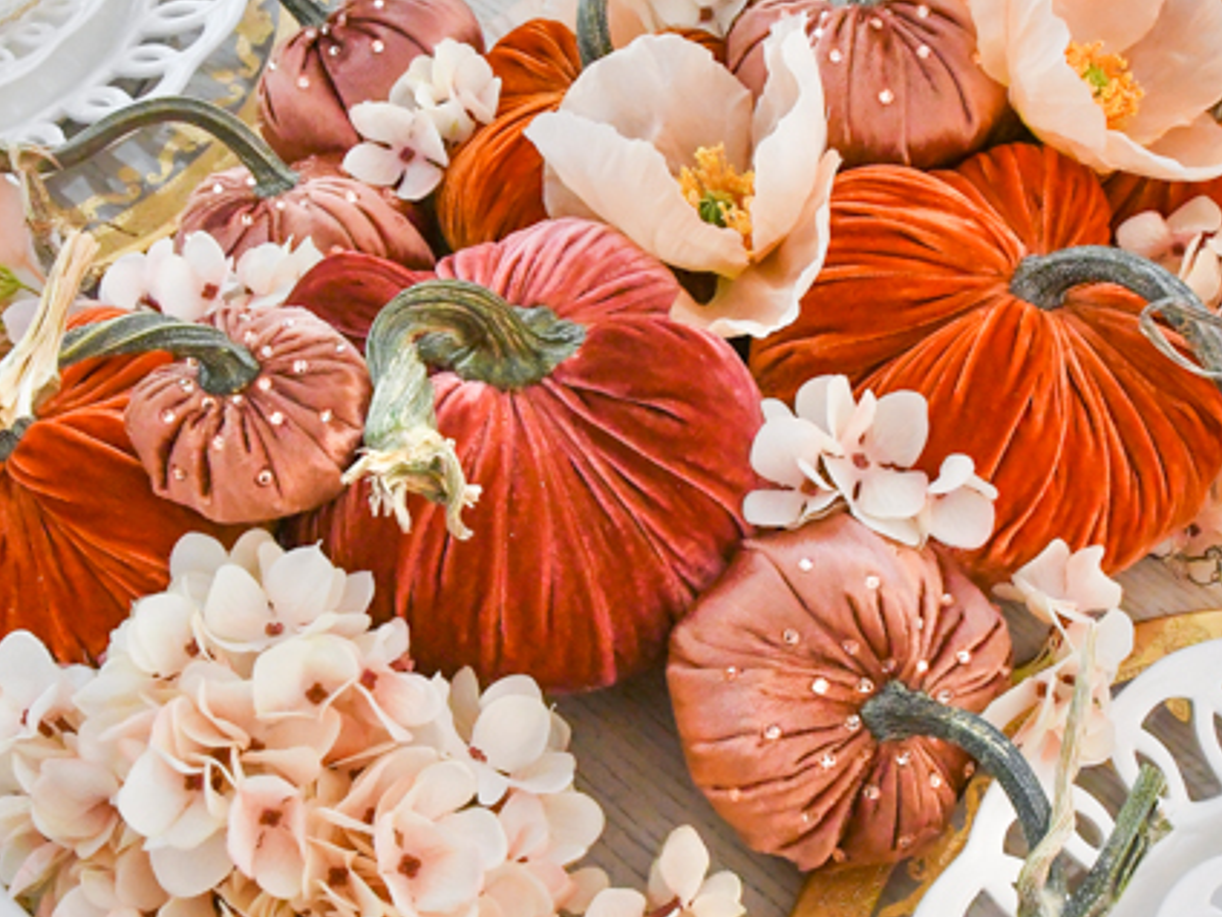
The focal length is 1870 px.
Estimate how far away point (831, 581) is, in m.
0.476
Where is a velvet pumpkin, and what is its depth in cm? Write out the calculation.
Location: (1010, 353)
Edge pixels: (837, 185), (1188, 520)
Apparent size = sqrt((1188 - 837)^2 + (520 - 185)^2) = 485 px
True size: about 13.4 cm
Depth = focal length * true size / apparent size = 1870 * 13.4 / 485 = 51.7 cm
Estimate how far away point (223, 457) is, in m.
0.455
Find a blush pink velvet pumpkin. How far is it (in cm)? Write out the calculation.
Location: (549, 457)
Edge pixels: (520, 232), (577, 687)
Apparent size = sqrt((577 - 520)^2 + (687 - 232)^2) = 459 px
True size: about 11.7 cm
Depth = focal length * true size / apparent size = 1870 * 11.7 / 459 = 47.7 cm
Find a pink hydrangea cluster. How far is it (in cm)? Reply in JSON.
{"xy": [329, 855], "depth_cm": 43.2}
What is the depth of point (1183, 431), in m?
0.521
